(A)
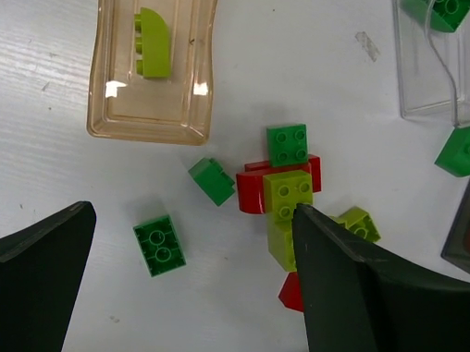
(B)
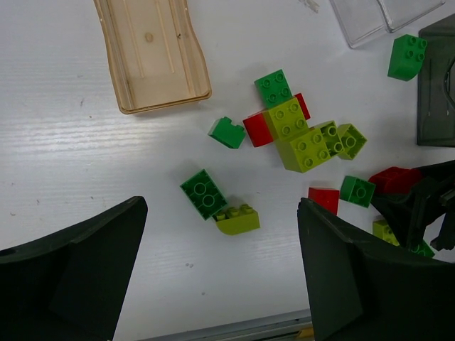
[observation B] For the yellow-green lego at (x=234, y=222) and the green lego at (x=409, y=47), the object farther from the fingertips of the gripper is the green lego.
